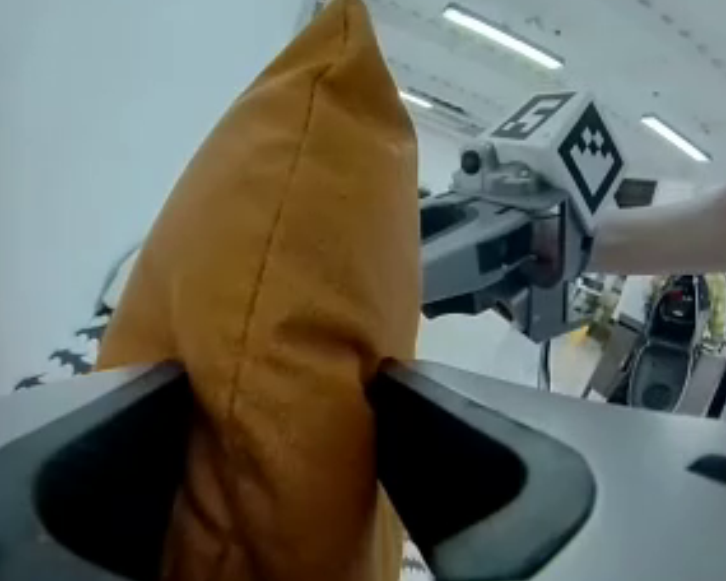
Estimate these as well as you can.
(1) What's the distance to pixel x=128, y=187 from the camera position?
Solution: 45.4 centimetres
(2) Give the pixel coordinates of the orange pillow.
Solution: x=276, y=284
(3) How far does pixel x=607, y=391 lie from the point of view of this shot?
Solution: 291.6 centimetres
